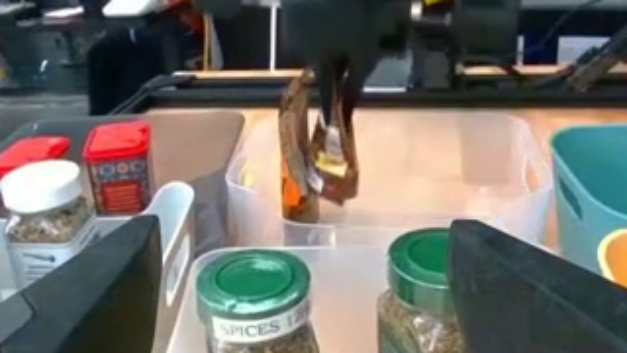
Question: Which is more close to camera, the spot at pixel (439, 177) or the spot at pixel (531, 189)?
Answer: the spot at pixel (531, 189)

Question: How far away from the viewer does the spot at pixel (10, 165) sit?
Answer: 42.5 centimeters

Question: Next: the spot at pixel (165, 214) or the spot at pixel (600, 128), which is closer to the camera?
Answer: the spot at pixel (165, 214)

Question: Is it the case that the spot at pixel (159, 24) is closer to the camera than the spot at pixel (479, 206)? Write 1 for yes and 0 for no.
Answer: 0

